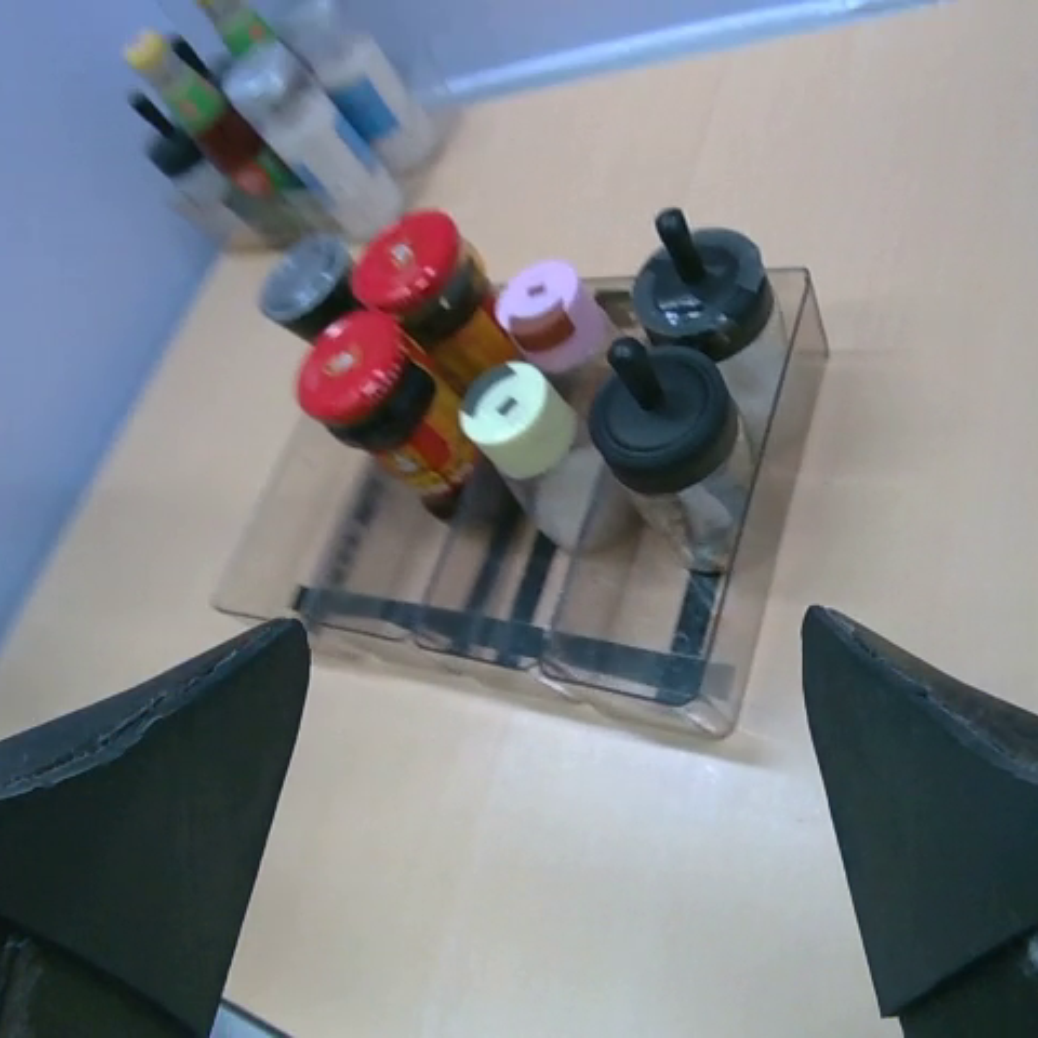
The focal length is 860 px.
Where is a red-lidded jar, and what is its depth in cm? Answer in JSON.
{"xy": [368, 383], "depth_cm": 41.2}
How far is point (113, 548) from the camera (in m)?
0.685
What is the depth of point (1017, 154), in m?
0.475
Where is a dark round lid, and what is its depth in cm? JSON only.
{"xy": [660, 422], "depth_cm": 35.4}
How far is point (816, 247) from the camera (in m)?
0.507
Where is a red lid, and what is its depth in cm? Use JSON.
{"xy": [407, 264], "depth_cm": 44.1}
